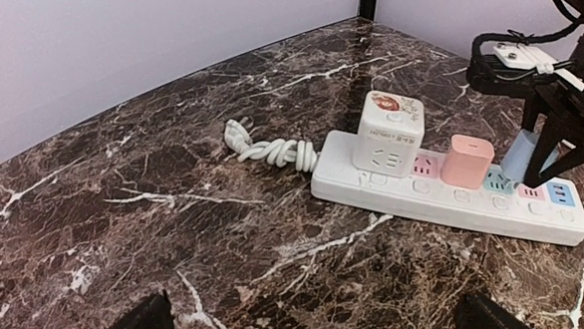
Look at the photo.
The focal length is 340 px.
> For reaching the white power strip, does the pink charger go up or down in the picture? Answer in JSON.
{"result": "down"}
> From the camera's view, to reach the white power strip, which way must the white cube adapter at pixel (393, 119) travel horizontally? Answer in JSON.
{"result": "right"}
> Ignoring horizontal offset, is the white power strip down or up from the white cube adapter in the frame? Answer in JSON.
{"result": "down"}
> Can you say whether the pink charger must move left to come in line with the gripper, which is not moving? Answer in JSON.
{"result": true}
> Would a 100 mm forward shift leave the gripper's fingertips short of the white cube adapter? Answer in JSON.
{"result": true}
